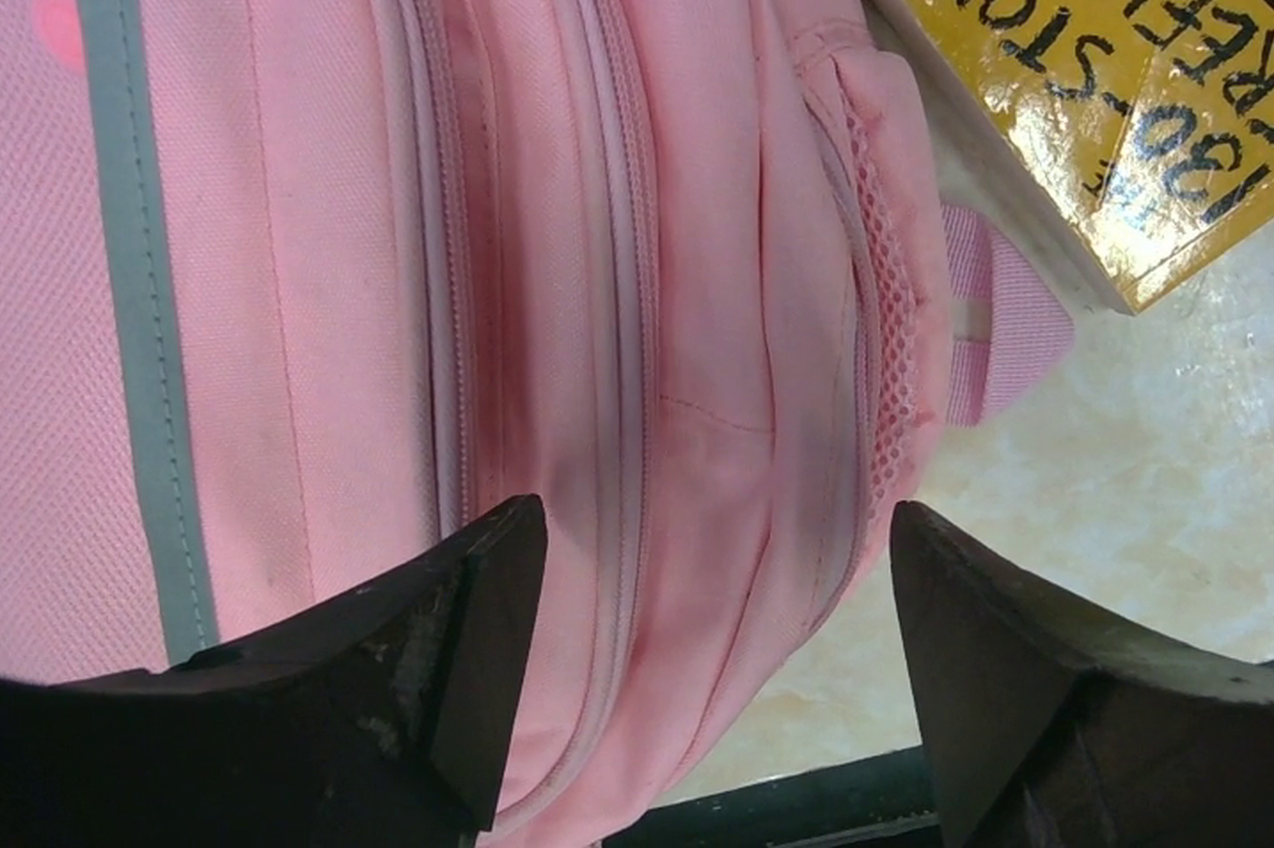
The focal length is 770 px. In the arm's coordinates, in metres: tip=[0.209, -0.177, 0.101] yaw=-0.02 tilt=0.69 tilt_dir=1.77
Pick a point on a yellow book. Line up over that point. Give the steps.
Yellow book: at (1171, 121)
Going straight down, the gripper lands at: (718, 508)
Gap right in the image: about 0.097 m
Gap up in the image: about 0.082 m
Image right, in the arm's axes = (cos(yaw), sin(yaw)) = (cos(-0.02), sin(-0.02)) = (1.000, -0.020)
Image up, in the arm's axes = (-sin(yaw), cos(yaw)) = (0.020, 1.000)
Move = gap right * image right + gap up * image up = 0.097 * (1.000, -0.020) + 0.082 * (0.020, 1.000) = (0.099, 0.080) m
Goal = tip + move = (0.209, -0.177) + (0.099, 0.080) = (0.308, -0.097) m
Length of the move = sqrt(0.099^2 + 0.080^2) = 0.127 m
Lined up before moving (within 0.02 m)? 0.127 >= 0.02, so no
